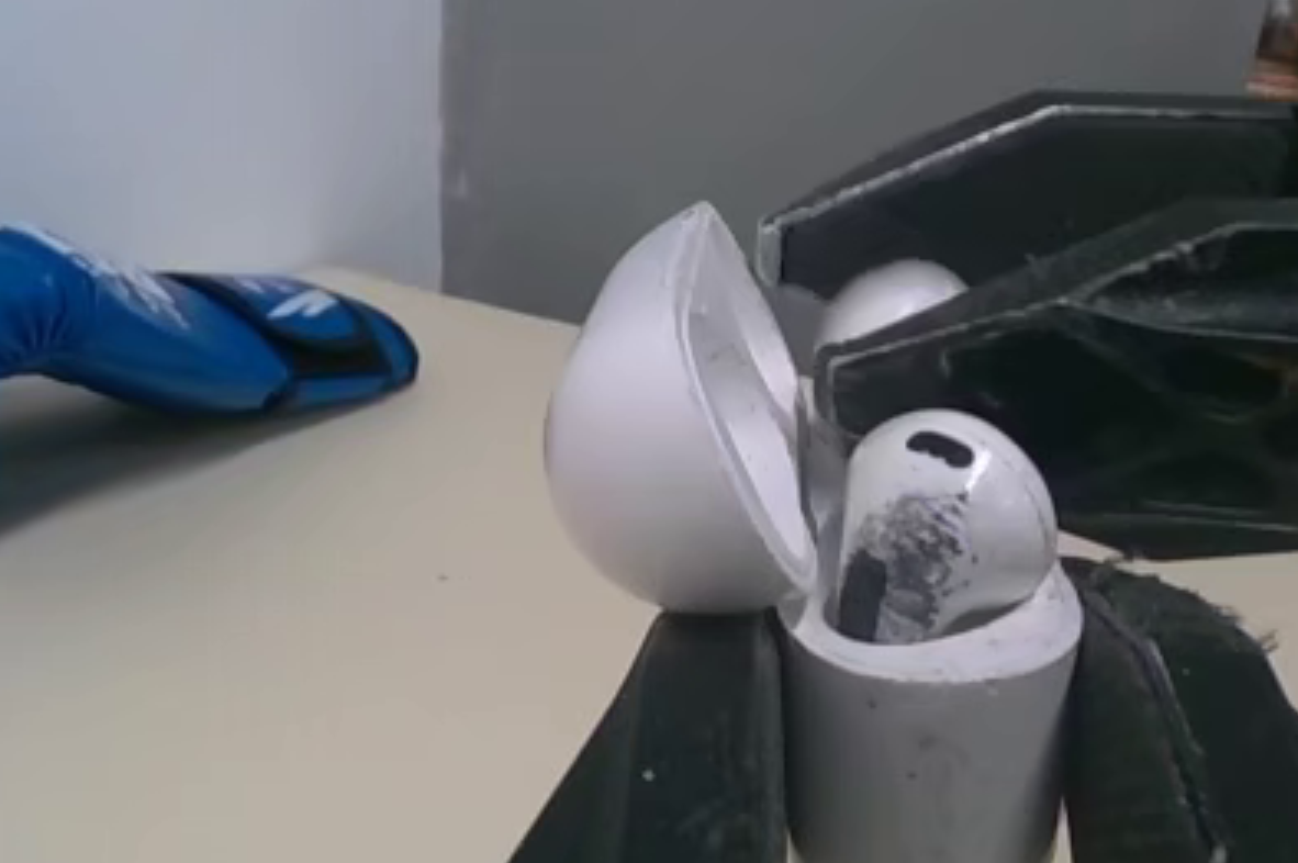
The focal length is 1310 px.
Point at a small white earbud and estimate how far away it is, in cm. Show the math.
Pixel: (950, 512)
Opposite edges: (943, 413), (943, 637)
Size in pixels = 637 - 413 = 224 px
True size ~ 1.4 cm
Distance from the camera = focal length * true size / size in pixels = 1310 * 1.4 / 224 = 8.2 cm
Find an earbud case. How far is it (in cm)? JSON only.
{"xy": [686, 456], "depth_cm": 7.7}
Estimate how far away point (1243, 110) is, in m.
0.122
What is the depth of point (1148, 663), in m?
0.076
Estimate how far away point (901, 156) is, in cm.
11.8
